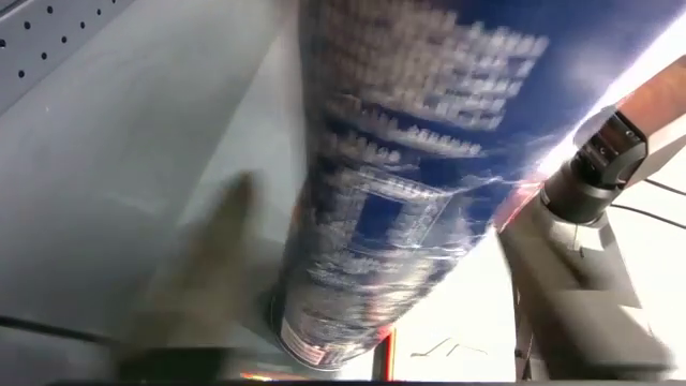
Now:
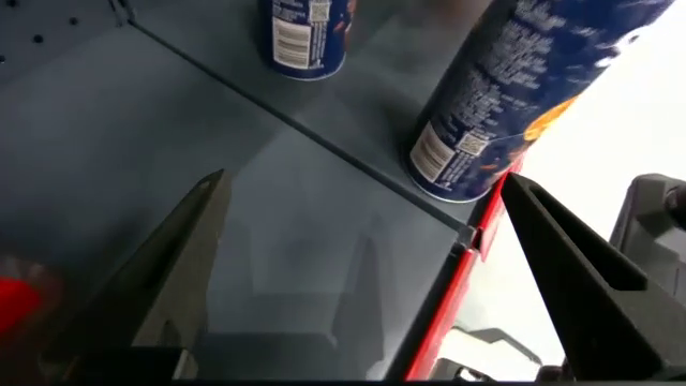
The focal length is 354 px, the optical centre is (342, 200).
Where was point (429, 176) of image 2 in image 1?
[311, 361]
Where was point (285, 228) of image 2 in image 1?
out of view
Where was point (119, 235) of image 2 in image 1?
out of view
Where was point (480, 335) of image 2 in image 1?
hidden
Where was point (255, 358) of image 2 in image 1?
out of view
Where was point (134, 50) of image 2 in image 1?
out of view
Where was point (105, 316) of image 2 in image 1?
on the gripper
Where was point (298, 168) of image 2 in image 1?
out of view
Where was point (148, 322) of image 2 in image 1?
on the gripper
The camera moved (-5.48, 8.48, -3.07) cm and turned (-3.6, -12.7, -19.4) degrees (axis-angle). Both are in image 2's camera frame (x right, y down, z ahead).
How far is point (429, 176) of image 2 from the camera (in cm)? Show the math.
Match in image 1: (311, 361)
Lens distortion: small
With the camera's turn undone = (311, 361) rotated by (3.6, 12.7, 19.4) degrees = (342, 328)
Disparity in y = 328 - 176 = 152 px
Pixels from centre = 328 - 200 = 128 px
Depth = (focal length · move down - pixels from centre · move ahead) / disparity = (354 · 8.48 - 128 · (-3.07)) / 152 = (3001.92 - (-392.96)) / 152 = 3394.88 / 152 = 22.3 cm
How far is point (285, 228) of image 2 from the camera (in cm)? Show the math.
Match in image 1: out of view, so can't triangulate
Depth ≈ 20.3 cm
